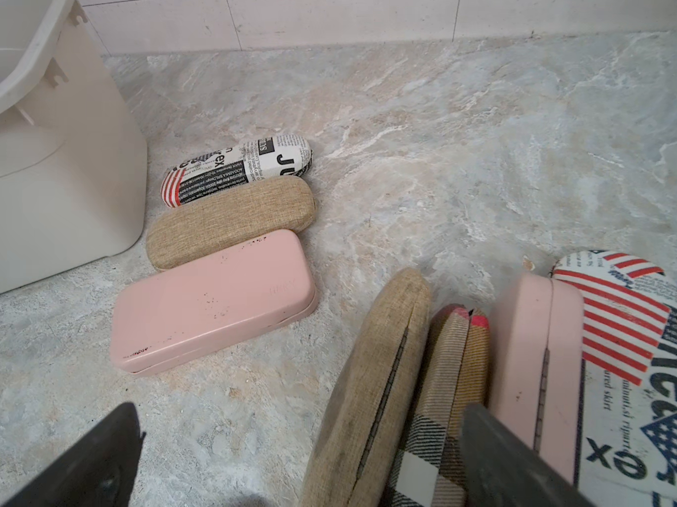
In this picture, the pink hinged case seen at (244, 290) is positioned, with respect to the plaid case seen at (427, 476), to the left.
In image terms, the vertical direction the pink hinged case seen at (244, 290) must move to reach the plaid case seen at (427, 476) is down.
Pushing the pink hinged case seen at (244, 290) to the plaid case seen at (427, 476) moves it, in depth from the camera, closer
